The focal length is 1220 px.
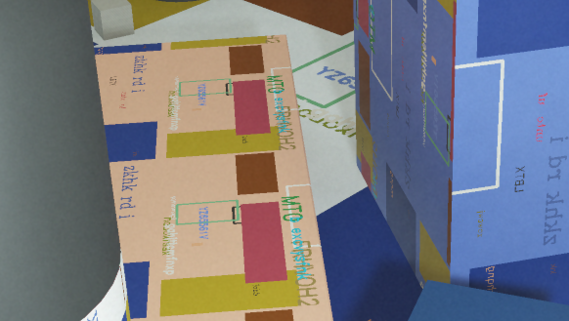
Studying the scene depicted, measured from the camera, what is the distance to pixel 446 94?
0.493 m

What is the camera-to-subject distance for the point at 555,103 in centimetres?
49.4

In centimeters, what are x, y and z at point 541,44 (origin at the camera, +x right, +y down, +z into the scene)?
(10.1, -4.6, 47.9)

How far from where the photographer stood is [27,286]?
293 millimetres

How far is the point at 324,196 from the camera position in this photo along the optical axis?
652mm

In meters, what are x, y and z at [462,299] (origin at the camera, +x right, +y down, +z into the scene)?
(0.068, 0.053, 0.465)

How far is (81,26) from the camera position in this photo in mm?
290

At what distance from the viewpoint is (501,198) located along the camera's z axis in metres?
0.511

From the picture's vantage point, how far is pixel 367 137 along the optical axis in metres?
0.643

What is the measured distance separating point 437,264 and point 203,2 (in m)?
0.409

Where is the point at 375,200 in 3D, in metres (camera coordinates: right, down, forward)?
(0.048, 0.021, 0.644)

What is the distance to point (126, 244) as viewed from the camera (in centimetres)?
50.9

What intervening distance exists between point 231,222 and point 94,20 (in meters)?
0.374

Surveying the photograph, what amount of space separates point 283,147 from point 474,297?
0.143 metres

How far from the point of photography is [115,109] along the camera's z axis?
2.023ft
